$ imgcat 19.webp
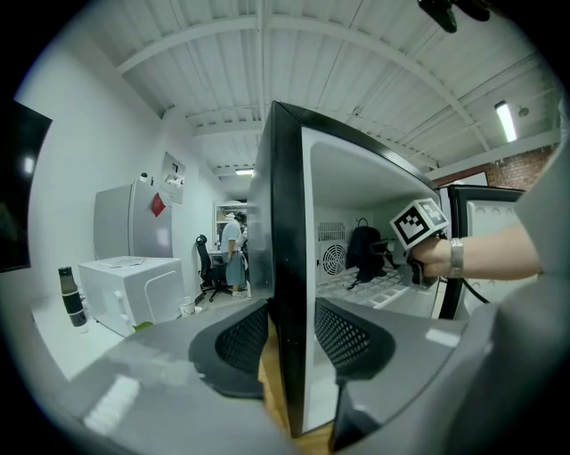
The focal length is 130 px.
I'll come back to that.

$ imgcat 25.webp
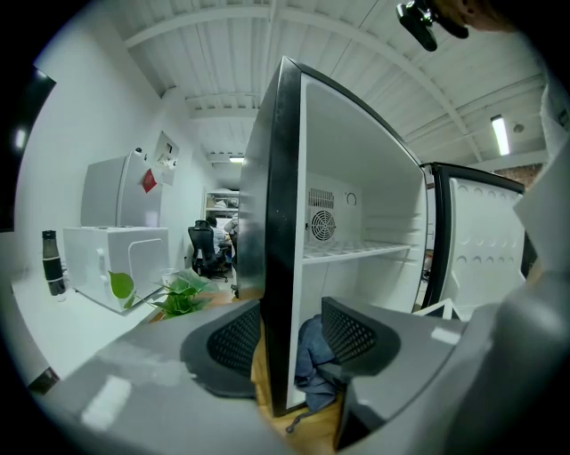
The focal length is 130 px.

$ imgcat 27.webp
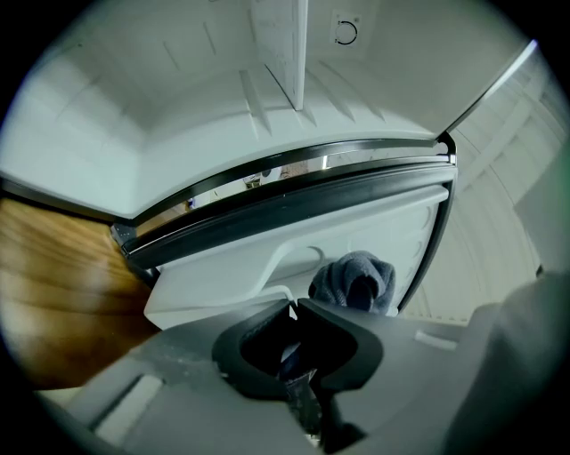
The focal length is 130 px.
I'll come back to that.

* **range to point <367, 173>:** 10.1 centimeters
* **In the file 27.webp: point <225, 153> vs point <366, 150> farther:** Point <366, 150>
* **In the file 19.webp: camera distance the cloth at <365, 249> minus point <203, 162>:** -212.7 centimeters
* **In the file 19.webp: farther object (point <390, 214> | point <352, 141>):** Point <390, 214>
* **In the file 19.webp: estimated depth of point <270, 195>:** 8.2 centimeters
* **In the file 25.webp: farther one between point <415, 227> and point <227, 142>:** Point <227, 142>
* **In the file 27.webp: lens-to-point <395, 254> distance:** 17.1 centimeters
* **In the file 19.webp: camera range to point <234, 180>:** 370.2 centimeters
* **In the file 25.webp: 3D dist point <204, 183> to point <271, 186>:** 365.7 centimeters
